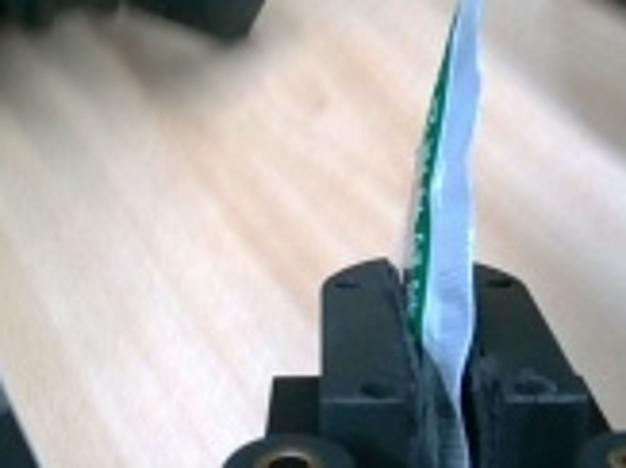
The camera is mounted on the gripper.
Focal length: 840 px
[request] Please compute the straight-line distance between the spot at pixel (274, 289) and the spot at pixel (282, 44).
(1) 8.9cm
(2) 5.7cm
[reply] 1
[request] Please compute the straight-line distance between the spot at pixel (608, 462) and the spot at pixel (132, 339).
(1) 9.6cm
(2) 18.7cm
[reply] 2
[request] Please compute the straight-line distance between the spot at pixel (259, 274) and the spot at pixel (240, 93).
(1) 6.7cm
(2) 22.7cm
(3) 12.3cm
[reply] 1
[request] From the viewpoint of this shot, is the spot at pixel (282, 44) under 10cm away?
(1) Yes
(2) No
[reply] 2
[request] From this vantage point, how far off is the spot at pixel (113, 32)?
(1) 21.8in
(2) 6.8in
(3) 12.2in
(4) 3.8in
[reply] 3
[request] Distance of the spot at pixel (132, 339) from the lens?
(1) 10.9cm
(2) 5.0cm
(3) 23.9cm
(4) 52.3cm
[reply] 3
